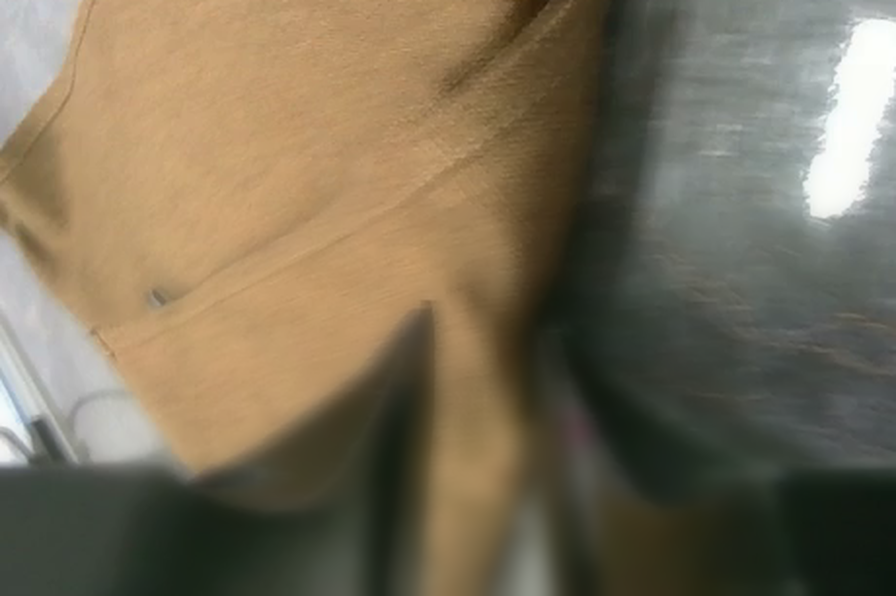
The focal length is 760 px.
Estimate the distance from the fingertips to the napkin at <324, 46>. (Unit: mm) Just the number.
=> 86
